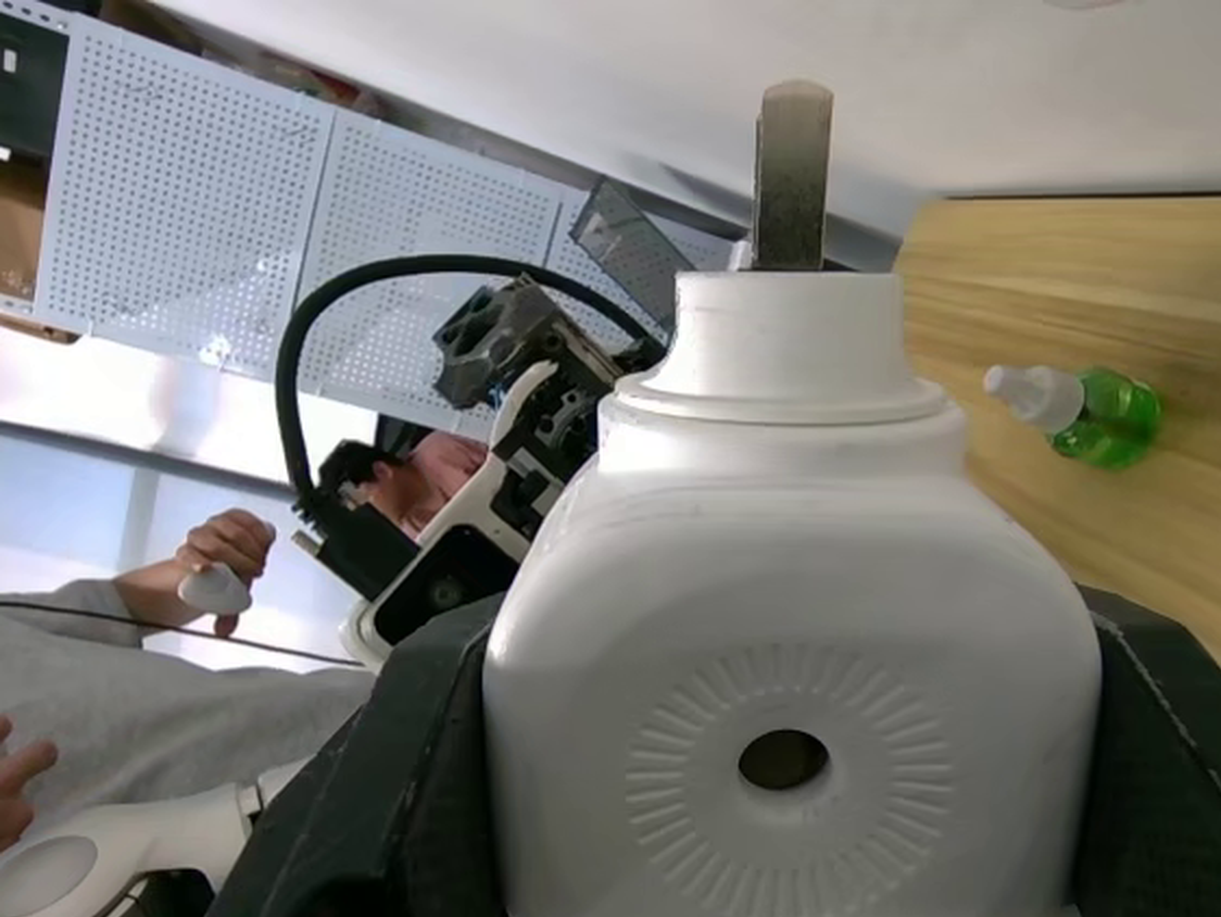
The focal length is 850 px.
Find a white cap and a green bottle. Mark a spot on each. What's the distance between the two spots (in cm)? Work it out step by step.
White cap: pixel (1046, 396), depth ≈ 36.1 cm
Green bottle: pixel (1098, 413), depth ≈ 36.9 cm
Difference in the image plane ≈ 2.7 cm
Depth difference = 36.9 - 36.1 = 0.8 cm
Distance = sqrt(difference in the image plane^2 + depth difference^2) = sqrt(2.7^2 + 0.8^2) = 2.8 cm
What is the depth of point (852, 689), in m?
0.07
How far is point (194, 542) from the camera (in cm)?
85.3
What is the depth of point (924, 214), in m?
0.69
